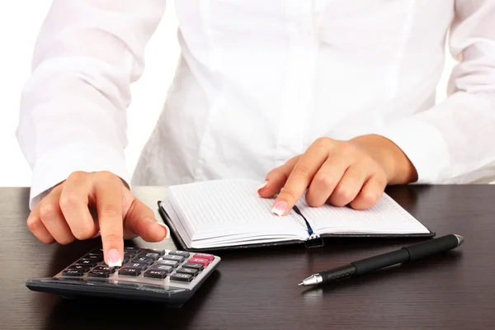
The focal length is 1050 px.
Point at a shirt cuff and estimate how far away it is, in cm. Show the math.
Location: (72, 163)
Endpoints: (32, 178), (123, 153)
Apparent span = sqrt((123 - 32)^2 + (178 - 153)^2) = 94 px
Real span: about 8.8 cm
Depth = focal length * real span / apparent span = 1050 * 8.8 / 94 = 98.3 cm
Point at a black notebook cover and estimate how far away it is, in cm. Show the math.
Location: (259, 245)
Endpoints: (170, 235), (432, 235)
Apparent span = 432 - 170 = 262 px
Real span: about 22.8 cm
Depth = focal length * real span / apparent span = 1050 * 22.8 / 262 = 91.4 cm
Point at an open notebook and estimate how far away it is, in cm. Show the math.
Location: (262, 226)
Endpoints: (161, 214), (433, 233)
Apparent span = sqrt((433 - 161)^2 + (233 - 214)^2) = 273 px
Real span: about 24.0 cm
Depth = focal length * real span / apparent span = 1050 * 24.0 / 273 = 92.3 cm
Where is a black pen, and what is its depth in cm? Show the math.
Location: (386, 259)
Endpoints: (299, 284), (462, 238)
Apparent span = sqrt((462 - 299)^2 + (284 - 238)^2) = 169 px
Real span: about 13.7 cm
Depth = focal length * real span / apparent span = 1050 * 13.7 / 169 = 85.1 cm
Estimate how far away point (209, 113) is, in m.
1.253
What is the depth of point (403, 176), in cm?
111.5
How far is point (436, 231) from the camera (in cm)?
93.2
